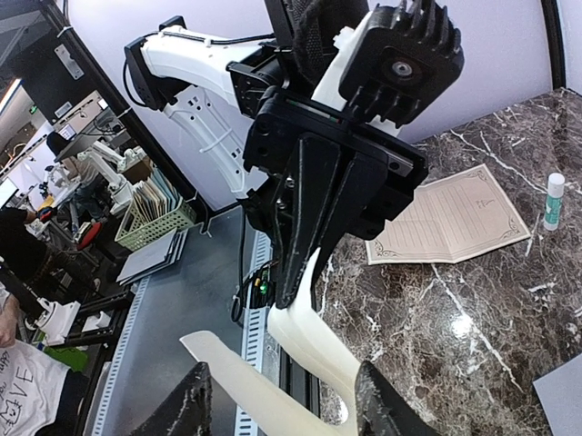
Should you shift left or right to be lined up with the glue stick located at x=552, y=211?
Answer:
right
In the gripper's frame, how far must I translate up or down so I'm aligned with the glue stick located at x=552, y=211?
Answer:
3.7 cm down
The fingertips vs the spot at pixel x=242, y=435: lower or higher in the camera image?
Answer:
Higher
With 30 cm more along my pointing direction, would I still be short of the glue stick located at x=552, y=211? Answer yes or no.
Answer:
No
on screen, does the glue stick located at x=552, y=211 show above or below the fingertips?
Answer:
Above
